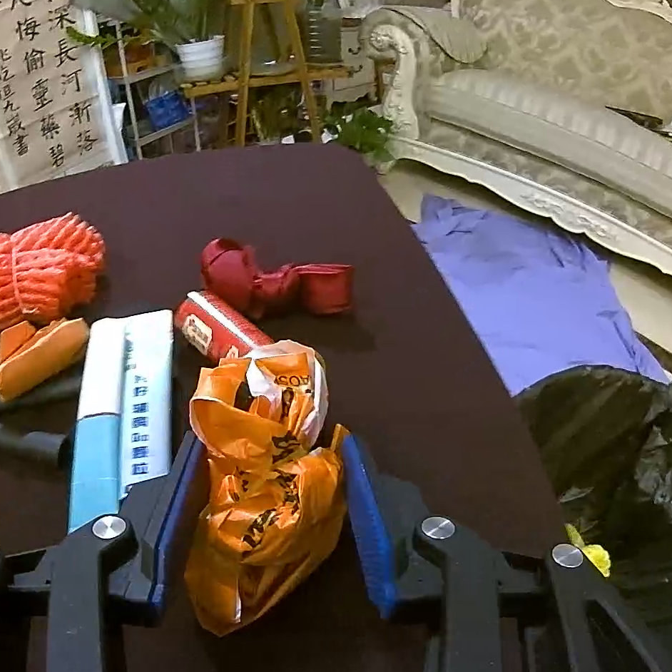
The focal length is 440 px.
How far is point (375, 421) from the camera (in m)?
0.162
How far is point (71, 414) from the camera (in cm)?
17.0
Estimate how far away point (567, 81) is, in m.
1.334
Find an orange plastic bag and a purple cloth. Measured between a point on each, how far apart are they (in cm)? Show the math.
Orange plastic bag: at (268, 528), depth ≈ 9.3 cm
Purple cloth: at (533, 292), depth ≈ 112.0 cm
Difference in the image plane ≈ 76.8 cm
Depth difference = 112.0 - 9.3 = 102.7 cm
Total distance = √(difference in the image plane² + depth difference²) = √(76.8² + 102.7²) = 128.2 cm
